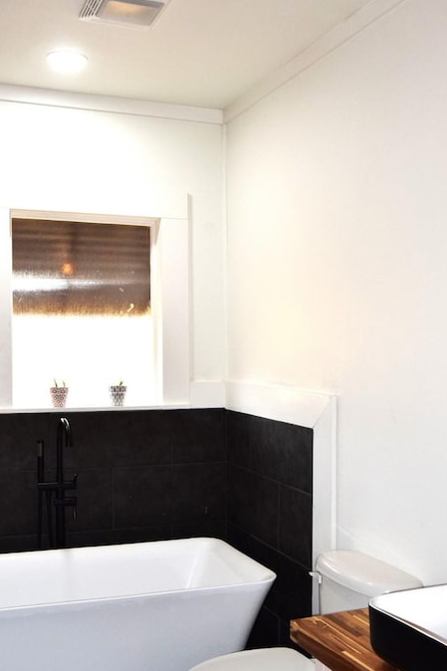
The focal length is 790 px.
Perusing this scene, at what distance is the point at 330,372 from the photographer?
10.4ft

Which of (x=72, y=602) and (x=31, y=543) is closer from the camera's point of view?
(x=72, y=602)

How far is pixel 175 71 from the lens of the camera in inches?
143

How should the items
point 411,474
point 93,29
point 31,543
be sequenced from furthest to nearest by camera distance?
1. point 31,543
2. point 93,29
3. point 411,474

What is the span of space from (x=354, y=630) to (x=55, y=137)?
2.79 metres

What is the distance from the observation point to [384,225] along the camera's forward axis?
2807mm

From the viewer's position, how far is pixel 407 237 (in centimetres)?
267

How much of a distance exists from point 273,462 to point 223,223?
4.46 ft

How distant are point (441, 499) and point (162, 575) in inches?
68.5

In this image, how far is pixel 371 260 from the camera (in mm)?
2881

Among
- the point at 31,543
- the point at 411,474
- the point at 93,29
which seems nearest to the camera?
the point at 411,474

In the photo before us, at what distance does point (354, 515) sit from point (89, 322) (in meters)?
1.89

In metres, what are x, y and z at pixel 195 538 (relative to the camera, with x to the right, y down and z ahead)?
(-0.14, 1.03, 3.95)

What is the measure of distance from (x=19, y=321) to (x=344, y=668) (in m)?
2.68

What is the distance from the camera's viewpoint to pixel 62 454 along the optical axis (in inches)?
151

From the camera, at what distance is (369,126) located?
2.92 meters

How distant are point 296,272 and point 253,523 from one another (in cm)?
127

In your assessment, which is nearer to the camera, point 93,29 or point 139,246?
point 93,29

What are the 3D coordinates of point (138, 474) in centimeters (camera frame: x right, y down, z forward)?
(-43, 71, 400)

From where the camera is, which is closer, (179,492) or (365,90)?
(365,90)

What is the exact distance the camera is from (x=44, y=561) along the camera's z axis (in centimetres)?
360

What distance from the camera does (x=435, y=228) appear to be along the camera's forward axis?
2527 mm

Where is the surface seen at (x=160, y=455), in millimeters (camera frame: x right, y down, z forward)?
(-323, 618, 4046)
